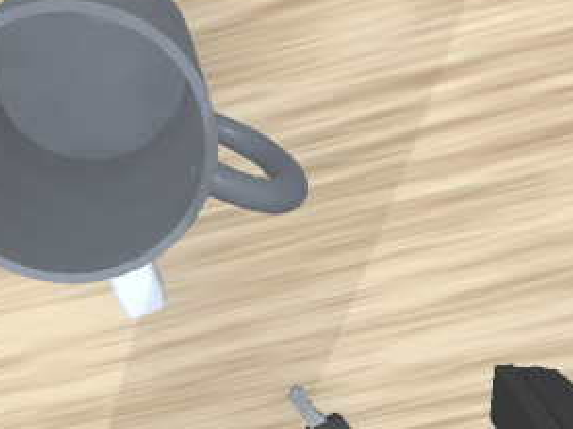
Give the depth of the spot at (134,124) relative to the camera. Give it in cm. Depth: 29.6 centimetres.
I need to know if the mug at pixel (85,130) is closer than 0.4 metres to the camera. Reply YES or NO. YES
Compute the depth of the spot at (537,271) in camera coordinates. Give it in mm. 352 millimetres or so.
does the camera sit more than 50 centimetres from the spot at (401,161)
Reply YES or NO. NO
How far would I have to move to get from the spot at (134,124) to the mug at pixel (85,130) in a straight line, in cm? Roughly 1.8 centimetres in a straight line.
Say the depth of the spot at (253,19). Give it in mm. The spot at (253,19) sits about 292 millimetres away.
